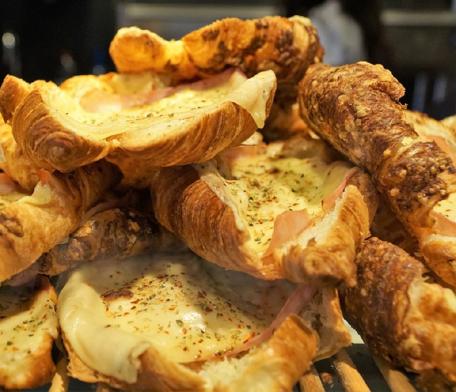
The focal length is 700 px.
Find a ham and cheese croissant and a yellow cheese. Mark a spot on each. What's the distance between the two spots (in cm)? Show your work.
Ham and cheese croissant: pixel (142, 124), depth ≈ 35.6 cm
Yellow cheese: pixel (163, 310), depth ≈ 34.3 cm
Gap across the image ≈ 9.4 cm
Depth gap = 35.6 - 34.3 = 1.3 cm
Straight-line distance = sqrt(gap across the image^2 + depth gap^2) = sqrt(9.4^2 + 1.3^2) = 9.5 cm
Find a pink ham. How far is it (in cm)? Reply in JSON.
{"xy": [147, 98], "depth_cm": 42.1}
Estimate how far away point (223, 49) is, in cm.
41.8
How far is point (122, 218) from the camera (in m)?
0.384
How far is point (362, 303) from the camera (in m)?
0.337
